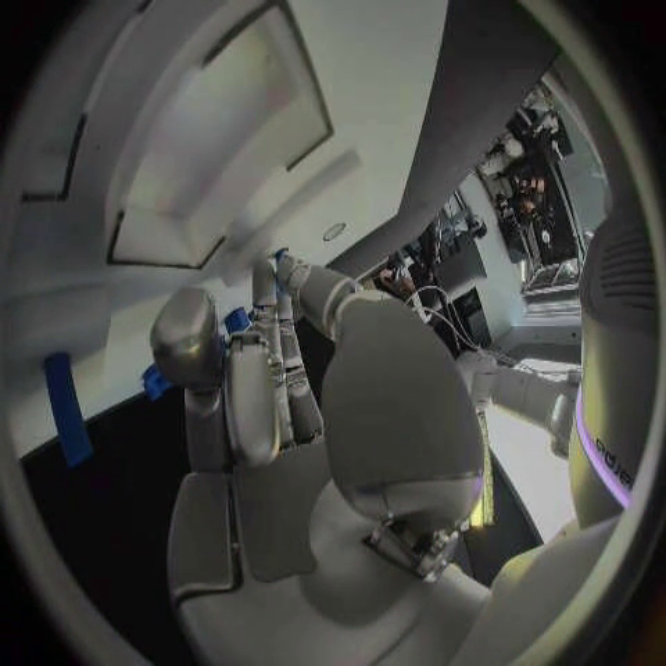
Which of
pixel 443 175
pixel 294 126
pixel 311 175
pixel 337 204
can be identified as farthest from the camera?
pixel 443 175

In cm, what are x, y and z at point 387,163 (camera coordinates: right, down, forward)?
(4.3, -9.8, 10.9)

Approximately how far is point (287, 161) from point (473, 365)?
493 millimetres

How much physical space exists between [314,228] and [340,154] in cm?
5.7

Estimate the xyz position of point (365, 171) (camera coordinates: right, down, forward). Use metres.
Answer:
(0.025, -0.087, 0.106)

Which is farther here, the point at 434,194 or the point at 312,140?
the point at 434,194

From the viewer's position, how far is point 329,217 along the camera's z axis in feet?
0.442

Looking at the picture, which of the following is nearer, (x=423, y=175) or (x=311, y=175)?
(x=311, y=175)

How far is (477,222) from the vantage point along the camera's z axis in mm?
1132

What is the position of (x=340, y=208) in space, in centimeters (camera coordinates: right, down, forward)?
(1.0, -7.8, 13.4)

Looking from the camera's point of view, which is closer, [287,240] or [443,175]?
[287,240]

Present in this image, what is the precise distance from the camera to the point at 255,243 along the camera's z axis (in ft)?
0.353

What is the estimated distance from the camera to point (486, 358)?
36.2cm

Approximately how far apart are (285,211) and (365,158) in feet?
0.185

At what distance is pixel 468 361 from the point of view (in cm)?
38.1

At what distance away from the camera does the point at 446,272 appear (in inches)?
53.80

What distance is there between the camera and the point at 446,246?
1.362 metres

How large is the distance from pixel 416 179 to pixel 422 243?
1.975ft

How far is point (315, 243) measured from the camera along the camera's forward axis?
161 millimetres

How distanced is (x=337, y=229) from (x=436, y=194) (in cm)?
21.7

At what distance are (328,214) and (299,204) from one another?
1.42 inches

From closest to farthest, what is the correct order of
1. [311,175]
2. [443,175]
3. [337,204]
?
[311,175], [337,204], [443,175]

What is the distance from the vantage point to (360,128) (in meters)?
0.070
